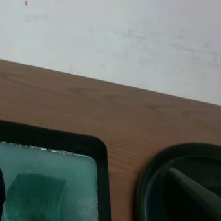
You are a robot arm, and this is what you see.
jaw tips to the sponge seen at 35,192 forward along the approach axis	10 centimeters
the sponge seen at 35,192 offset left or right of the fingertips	left: 5 centimeters
